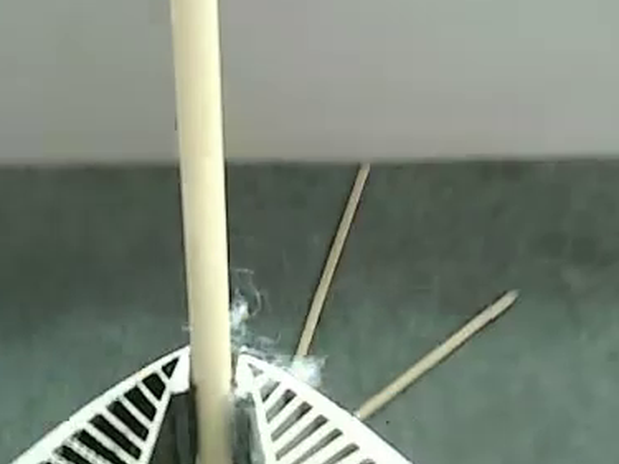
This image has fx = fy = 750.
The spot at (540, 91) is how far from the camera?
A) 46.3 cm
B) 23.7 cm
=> A
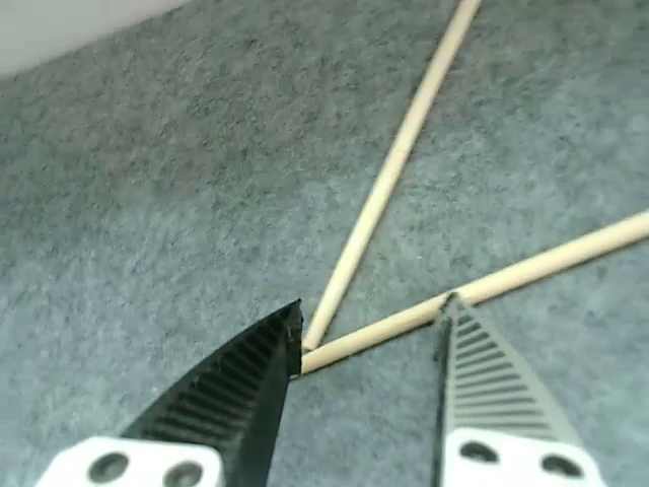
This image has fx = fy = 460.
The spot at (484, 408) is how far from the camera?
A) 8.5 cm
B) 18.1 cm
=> A
